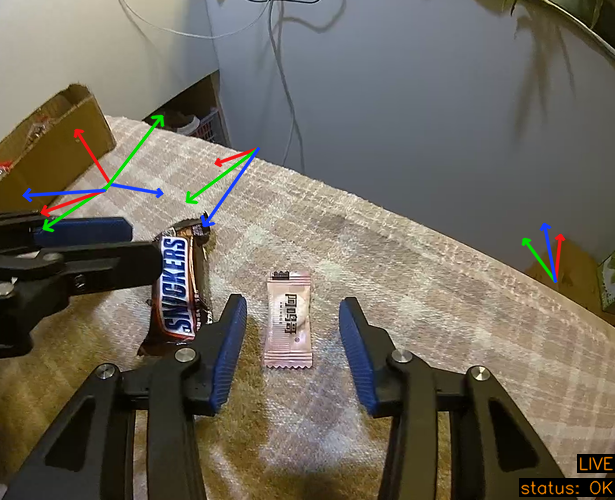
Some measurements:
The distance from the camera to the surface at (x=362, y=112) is 52 cm.
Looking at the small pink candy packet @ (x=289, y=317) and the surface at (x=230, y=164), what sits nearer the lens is the small pink candy packet @ (x=289, y=317).
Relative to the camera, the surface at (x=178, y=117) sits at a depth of 64 cm.
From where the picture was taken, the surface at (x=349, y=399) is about 11 cm away.
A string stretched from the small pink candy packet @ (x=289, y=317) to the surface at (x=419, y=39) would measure 48 cm.
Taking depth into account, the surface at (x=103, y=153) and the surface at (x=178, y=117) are 54 cm apart.
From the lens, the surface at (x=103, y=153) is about 21 cm away.
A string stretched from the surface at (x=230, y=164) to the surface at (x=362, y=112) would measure 43 cm.
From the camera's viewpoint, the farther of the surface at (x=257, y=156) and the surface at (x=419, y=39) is the surface at (x=257, y=156).
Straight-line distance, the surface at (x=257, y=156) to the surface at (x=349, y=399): 79 cm.
